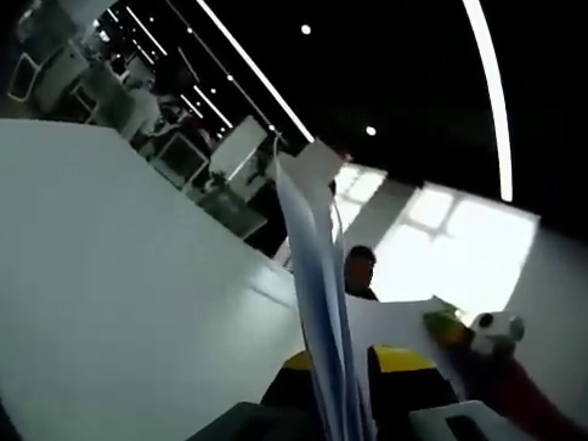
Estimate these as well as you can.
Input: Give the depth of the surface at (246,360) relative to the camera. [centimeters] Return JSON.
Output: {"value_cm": 20.5}
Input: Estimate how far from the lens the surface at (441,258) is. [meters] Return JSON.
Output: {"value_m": 2.465}
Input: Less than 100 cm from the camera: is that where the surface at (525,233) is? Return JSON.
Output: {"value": false}
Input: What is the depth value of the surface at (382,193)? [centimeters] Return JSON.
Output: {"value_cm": 358.5}
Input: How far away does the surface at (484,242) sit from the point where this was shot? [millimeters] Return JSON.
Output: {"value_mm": 2221}
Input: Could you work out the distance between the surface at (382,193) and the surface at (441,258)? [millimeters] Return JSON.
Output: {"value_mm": 1426}
